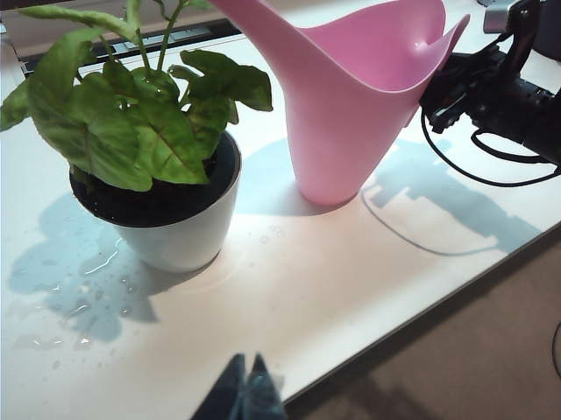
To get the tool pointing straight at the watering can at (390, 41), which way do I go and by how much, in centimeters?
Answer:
Right 10.7 cm, then up 3.5 cm.
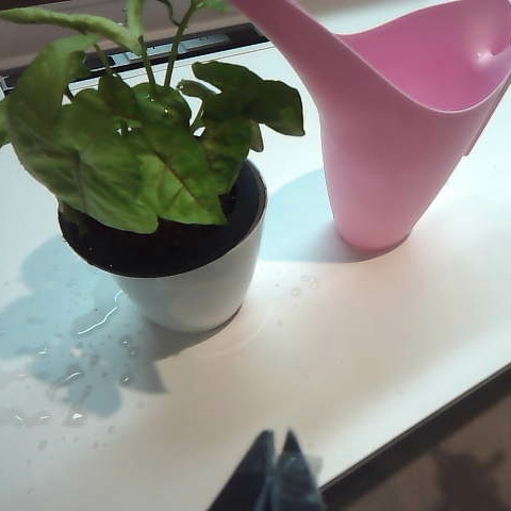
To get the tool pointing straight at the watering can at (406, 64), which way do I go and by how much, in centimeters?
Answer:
Right 7.0 cm, then up 2.6 cm.
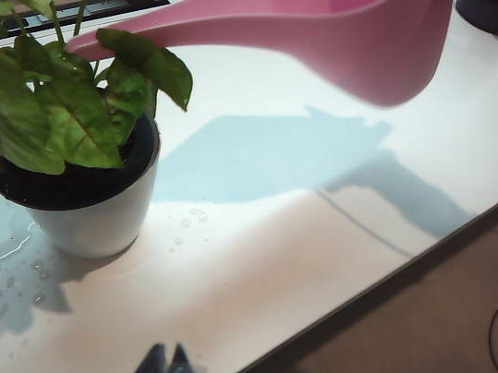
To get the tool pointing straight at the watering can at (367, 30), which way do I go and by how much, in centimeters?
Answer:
Right 11.7 cm, then up 3.6 cm.
